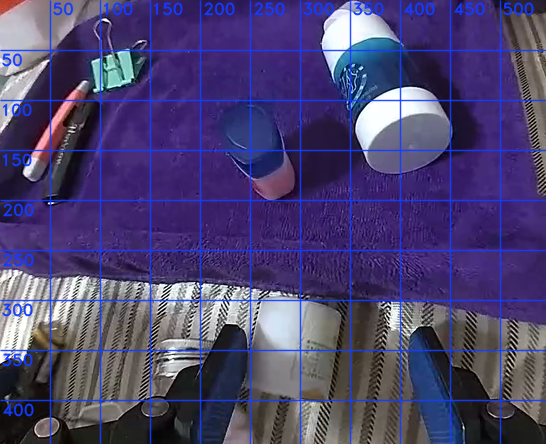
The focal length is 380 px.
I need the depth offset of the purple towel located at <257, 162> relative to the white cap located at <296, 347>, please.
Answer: Around 0.9 inches deeper.
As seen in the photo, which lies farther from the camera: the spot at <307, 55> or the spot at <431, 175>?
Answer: I think the spot at <307, 55>.
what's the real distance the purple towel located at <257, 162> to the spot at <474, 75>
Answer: My estimate is 4.3 inches.
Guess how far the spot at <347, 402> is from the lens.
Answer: 4.8 inches or so.
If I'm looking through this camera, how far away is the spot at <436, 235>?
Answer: Close to 5.3 inches.
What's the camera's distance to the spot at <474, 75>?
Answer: 5.8 inches.
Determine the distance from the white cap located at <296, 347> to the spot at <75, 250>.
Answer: About 4.2 inches apart.
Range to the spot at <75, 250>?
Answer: 6.0 inches from the camera.
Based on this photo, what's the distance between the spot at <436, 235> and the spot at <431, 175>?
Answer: 1.1 inches
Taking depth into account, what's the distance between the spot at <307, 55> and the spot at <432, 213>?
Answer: Close to 4.8 inches.
